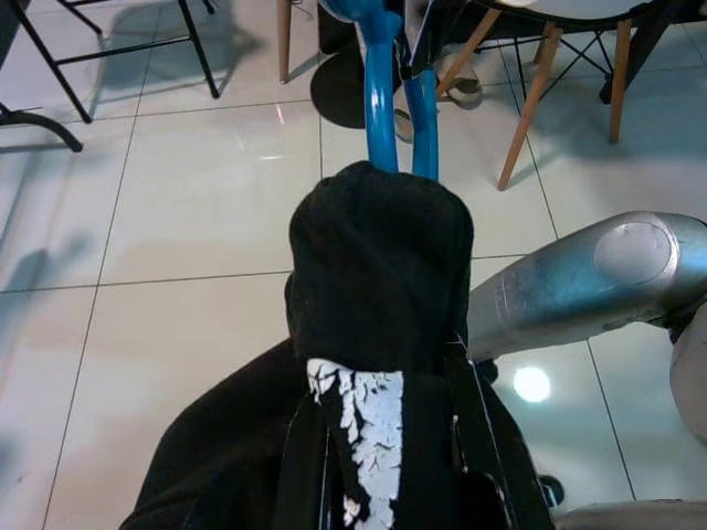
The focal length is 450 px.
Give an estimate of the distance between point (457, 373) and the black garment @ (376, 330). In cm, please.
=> Approx. 1.7 centimeters.
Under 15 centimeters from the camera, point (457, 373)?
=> Yes.
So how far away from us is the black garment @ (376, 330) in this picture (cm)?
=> Approx. 8.4 centimeters.
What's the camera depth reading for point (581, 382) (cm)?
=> Approx. 92.6 centimeters.
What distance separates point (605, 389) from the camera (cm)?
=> Approx. 90.7 centimeters.
